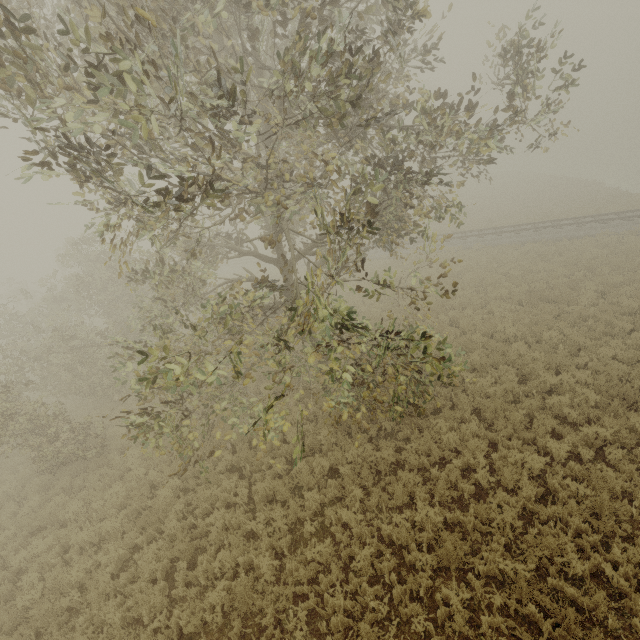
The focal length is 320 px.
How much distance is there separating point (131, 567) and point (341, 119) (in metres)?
11.1

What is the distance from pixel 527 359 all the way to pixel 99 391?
57.2 feet

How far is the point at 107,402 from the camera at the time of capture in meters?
15.5

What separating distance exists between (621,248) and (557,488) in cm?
1735

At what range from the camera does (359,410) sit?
9523mm

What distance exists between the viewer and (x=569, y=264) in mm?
17594

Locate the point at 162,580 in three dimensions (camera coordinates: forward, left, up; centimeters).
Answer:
(768, 378, -625)

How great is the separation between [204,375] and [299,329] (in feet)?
6.09

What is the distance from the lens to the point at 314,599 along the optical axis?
21.2 ft

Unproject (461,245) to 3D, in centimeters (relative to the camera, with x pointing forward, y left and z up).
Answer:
(2408, -1065, 561)

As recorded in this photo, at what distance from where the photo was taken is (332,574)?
6.77 meters

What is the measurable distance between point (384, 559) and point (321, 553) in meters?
1.36

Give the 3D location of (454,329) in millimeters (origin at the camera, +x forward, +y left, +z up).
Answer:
(14031, -5898, -417)

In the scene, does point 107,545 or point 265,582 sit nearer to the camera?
point 265,582

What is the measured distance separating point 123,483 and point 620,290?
20.6m

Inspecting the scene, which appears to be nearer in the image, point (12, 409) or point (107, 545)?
point (107, 545)

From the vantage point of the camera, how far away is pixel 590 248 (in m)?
18.1

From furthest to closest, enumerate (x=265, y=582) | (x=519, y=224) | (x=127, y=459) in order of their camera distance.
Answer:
(x=519, y=224) > (x=127, y=459) > (x=265, y=582)

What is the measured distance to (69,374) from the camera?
13953 millimetres

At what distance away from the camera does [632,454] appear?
7797mm

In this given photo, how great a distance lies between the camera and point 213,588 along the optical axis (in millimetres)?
7227

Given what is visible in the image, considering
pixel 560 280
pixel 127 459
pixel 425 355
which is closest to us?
pixel 425 355

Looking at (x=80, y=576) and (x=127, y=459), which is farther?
(x=127, y=459)
